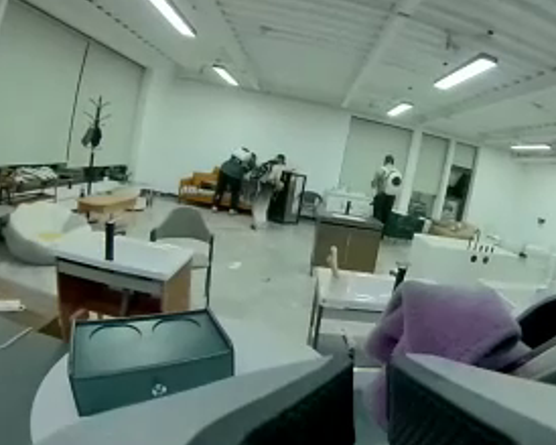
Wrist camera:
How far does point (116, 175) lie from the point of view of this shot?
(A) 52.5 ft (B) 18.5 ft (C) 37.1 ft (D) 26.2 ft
B
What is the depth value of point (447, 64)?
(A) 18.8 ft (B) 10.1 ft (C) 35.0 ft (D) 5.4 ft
B
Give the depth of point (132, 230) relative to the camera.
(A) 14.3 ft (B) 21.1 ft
A
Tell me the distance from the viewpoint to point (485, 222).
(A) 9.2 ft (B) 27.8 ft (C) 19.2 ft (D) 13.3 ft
D
